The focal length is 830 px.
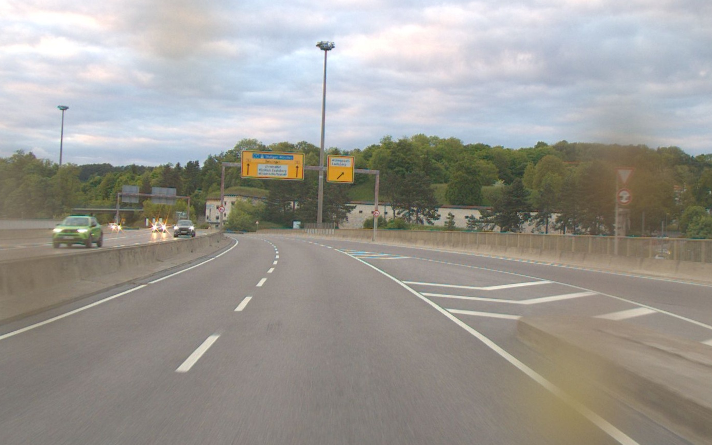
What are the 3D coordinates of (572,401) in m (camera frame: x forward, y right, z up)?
(7.36, 1.92, -1.51)

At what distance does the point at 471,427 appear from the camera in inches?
253

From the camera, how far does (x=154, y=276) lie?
24.3 m

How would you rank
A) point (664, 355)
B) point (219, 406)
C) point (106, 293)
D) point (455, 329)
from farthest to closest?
point (106, 293) → point (455, 329) → point (664, 355) → point (219, 406)

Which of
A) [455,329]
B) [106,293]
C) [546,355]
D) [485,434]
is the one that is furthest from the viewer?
[106,293]

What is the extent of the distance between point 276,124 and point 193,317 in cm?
6368

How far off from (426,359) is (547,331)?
1.74 metres

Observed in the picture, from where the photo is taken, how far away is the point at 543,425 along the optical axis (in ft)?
21.4

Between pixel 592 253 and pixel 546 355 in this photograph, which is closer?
pixel 546 355

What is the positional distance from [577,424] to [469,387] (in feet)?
5.15

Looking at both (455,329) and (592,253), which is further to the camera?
(592,253)

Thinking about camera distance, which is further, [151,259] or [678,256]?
[678,256]

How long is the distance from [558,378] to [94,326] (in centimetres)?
741

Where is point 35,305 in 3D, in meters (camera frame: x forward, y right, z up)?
(14.47, -5.58, -1.38)

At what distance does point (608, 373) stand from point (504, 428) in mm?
2067

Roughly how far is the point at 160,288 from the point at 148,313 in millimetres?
5607

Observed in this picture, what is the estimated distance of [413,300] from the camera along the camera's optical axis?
17.3m

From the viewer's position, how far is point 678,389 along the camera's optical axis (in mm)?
6567

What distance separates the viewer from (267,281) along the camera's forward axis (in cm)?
2254

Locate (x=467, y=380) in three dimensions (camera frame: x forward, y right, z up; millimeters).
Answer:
(8438, 1128, -1528)

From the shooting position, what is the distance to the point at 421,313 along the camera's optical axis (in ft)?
48.2

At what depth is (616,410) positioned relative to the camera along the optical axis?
23.2ft

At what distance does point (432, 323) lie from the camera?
13439mm
